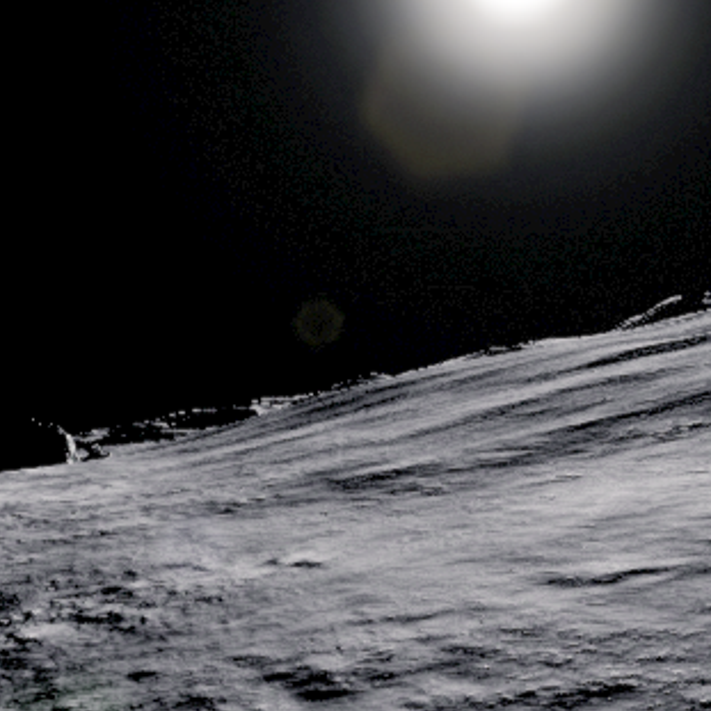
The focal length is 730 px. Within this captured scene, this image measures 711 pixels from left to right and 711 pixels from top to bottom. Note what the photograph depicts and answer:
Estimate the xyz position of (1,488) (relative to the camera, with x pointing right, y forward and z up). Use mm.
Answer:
(-34614, 66490, -13235)

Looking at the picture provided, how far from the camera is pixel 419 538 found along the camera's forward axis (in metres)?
17.6

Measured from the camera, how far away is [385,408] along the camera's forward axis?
7642cm

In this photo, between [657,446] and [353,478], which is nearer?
[657,446]

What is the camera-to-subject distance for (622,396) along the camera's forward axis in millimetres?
36814

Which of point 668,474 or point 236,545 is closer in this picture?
point 668,474

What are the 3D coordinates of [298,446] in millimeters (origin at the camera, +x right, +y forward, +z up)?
(-4597, 54922, -7327)

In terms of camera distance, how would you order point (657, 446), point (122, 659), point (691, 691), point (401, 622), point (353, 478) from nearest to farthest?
point (691, 691) → point (401, 622) → point (122, 659) → point (657, 446) → point (353, 478)

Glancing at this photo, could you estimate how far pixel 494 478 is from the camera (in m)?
24.2

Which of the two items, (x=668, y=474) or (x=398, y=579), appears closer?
(x=398, y=579)

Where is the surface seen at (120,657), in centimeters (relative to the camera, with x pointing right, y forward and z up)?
(-459, 1325, -593)

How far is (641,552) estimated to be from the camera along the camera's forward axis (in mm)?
12581

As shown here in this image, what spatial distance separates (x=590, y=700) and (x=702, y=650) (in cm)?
154

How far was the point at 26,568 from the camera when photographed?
2451cm

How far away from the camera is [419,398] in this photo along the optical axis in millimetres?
75885

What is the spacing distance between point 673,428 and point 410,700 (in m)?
19.4

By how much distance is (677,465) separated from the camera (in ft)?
64.4

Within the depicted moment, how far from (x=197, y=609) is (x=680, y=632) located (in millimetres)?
10073

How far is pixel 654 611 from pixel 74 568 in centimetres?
1918

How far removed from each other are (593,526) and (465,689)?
7390 mm

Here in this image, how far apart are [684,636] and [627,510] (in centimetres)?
733

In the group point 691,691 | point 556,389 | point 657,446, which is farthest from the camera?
point 556,389

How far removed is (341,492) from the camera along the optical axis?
90.1 feet
